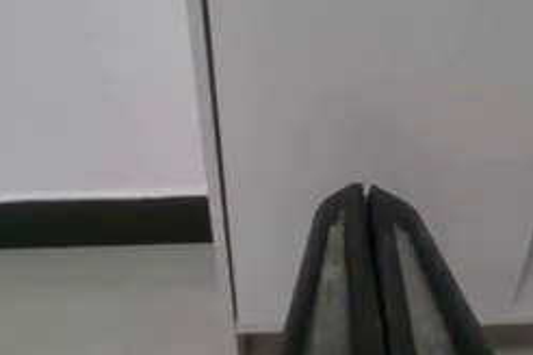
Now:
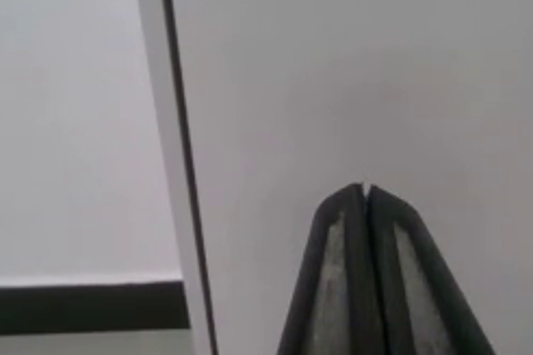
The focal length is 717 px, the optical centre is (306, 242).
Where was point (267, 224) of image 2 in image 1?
[273, 73]
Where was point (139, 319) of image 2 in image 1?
[160, 233]
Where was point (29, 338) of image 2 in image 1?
[59, 249]
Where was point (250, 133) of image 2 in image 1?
out of view
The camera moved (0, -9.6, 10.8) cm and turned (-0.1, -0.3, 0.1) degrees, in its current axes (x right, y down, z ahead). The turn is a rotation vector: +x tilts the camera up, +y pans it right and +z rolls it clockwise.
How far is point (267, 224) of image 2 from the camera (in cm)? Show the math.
Same point in image 1: (273, 73)
Lens distortion: small
With the camera's turn undone = (273, 73) rotated by (0.1, 0.3, -0.1) degrees = (276, 72)
Parallax in y = 72 - 224 = -152 px
Pixels from centre = 72 - 242 = -170 px
Depth = (focal length × move down - pixels from centre × move ahead) / parallax = (717 × (-9.6) - (-170) × 10.8) / (-152) = (-6883.2 - (-1836)) / (-152) = -5047.2 / (-152) = 33.2 cm
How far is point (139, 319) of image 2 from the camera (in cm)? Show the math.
Same point in image 1: (160, 233)
Lens distortion: small
With the camera's turn undone = (160, 233) rotated by (0.1, 0.3, -0.1) degrees = (164, 232)
Parallax in y = 232 - 319 = -87 px
Pixels from centre = 232 - 242 = -10 px
Depth = (focal length × move down - pixels from centre × move ahead) / parallax = (717 × (-9.6) - (-10) × 10.8) / (-87) = (-6883.2 - (-108)) / (-87) = -6775.2 / (-87) = 77.9 cm
